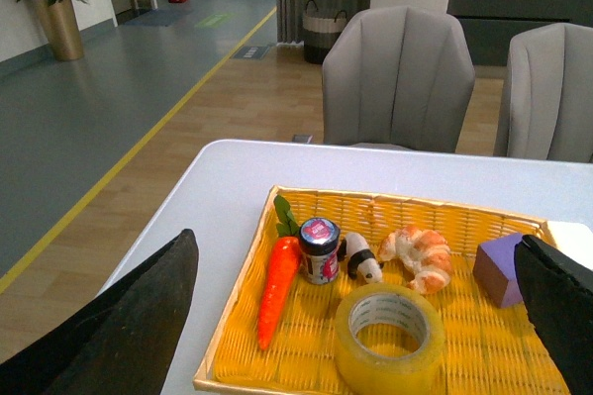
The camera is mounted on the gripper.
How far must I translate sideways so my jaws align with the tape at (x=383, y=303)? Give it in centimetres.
right by 6.7
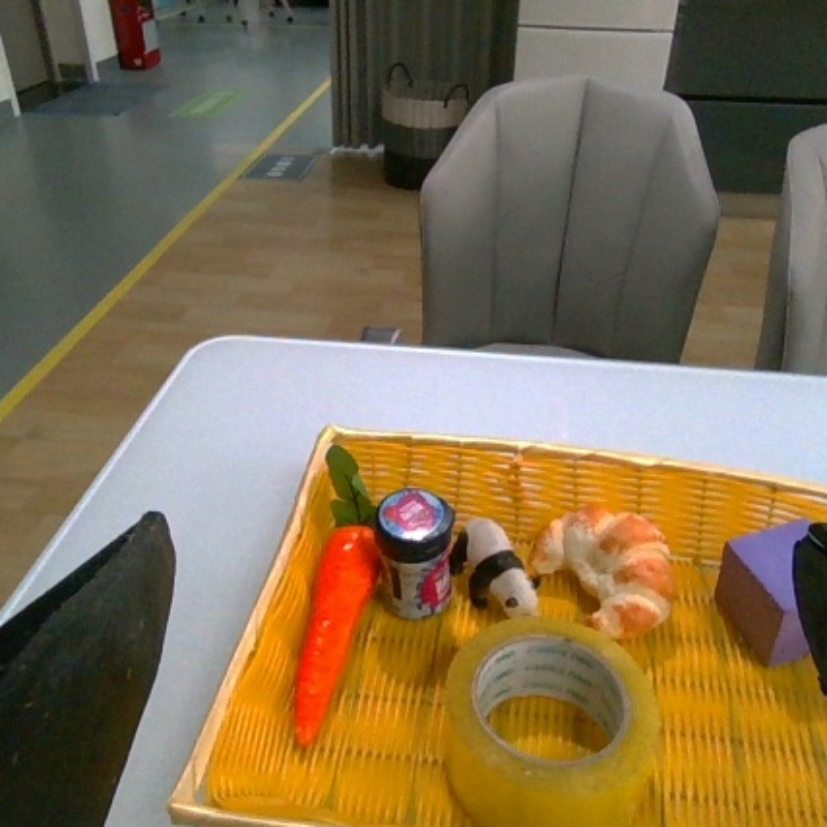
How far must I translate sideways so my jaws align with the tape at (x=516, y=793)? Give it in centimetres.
right by 4.4
